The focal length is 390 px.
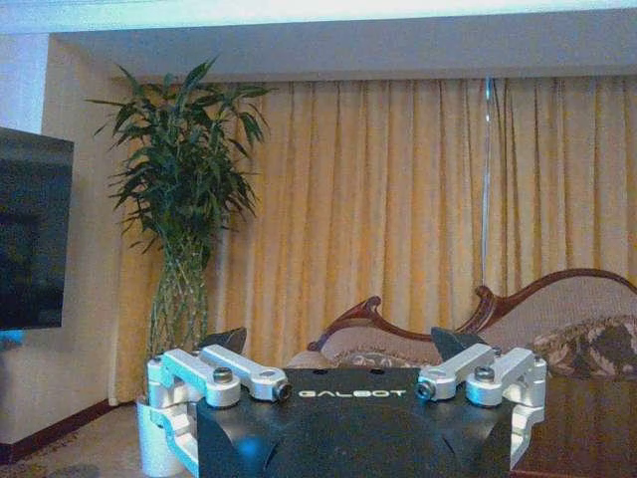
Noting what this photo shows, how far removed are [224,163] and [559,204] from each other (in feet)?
6.937

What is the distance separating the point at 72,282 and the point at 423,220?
225.5 cm

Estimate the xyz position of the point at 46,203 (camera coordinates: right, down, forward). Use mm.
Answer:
(-1369, -197, 1917)

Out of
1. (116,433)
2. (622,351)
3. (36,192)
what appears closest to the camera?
(622,351)

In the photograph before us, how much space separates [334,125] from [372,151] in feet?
1.055

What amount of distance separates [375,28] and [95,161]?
6.341ft

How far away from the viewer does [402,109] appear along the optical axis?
2.659 m

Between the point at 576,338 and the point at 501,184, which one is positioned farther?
the point at 501,184

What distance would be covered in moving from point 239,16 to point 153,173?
92.4 cm

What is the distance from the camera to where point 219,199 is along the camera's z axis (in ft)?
6.818

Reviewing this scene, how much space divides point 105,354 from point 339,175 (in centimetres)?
203.6

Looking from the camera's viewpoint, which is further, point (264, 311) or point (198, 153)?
point (264, 311)

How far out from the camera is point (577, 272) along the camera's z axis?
6.458 feet

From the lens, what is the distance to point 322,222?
2.659 metres

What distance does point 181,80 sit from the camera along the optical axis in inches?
104.50

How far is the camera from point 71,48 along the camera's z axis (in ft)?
7.507

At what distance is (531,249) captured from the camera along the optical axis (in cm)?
251.8

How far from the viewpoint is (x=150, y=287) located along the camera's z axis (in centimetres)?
281.2

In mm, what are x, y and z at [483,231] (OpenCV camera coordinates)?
(1046, -76, 2523)

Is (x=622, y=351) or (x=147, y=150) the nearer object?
(x=622, y=351)

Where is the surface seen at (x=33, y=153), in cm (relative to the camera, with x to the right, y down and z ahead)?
(-140.9, -43.7, 188.4)

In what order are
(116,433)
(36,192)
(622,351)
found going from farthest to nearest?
(116,433) > (36,192) > (622,351)

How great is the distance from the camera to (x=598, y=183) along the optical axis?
98.24 inches
